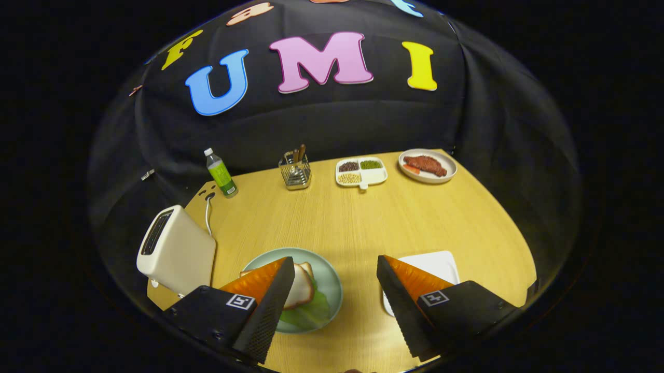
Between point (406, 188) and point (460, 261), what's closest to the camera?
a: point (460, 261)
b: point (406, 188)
a
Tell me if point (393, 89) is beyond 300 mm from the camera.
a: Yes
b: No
a
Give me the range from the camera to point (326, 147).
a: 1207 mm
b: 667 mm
b
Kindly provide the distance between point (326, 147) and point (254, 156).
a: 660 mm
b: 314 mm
b
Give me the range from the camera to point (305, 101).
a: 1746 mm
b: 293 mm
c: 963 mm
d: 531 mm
d
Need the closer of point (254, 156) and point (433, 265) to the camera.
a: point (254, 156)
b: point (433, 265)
b
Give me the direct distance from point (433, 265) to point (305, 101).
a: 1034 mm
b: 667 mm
b
